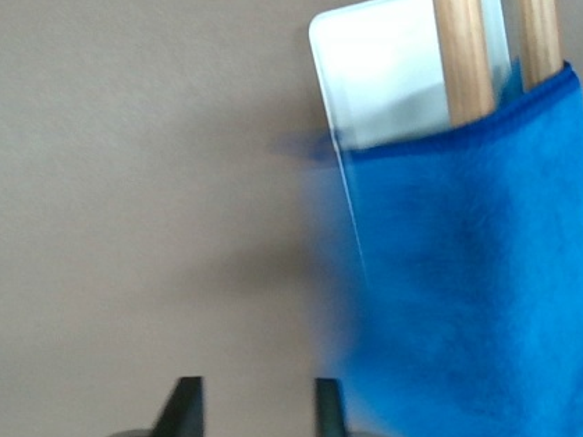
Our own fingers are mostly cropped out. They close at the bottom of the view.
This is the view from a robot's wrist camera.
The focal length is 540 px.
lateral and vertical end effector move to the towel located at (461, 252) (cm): right: 7 and up: 5
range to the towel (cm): 20
